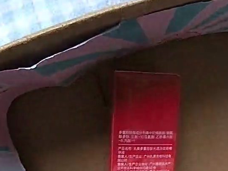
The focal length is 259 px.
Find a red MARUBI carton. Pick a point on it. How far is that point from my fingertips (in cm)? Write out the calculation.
Where the fingertips would meet: at (108, 168), depth: about 13.1 cm
Red MARUBI carton: at (143, 150), depth: about 15.2 cm
Forward = object depth - fingertip depth = 15.2 - 13.1 = 2.1 cm
Right of the fingertips: about 2.0 cm
Down from the fingertips: about -0.5 cm
Straight-line distance = sqrt(forward^2 + right^2 + down^2) = sqrt(2.1^2 + 2.0^2 + (-0.5)^2) = 2.9 cm
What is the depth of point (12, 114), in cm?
18.1
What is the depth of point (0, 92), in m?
0.145
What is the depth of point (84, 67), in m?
0.156
